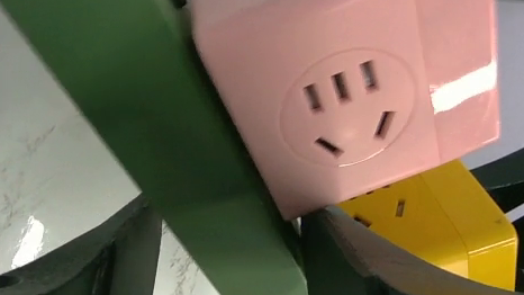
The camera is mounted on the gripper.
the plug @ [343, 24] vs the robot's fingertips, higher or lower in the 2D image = higher
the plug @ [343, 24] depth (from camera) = 8 centimeters
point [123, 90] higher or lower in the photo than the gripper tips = higher
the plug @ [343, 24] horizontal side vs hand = right
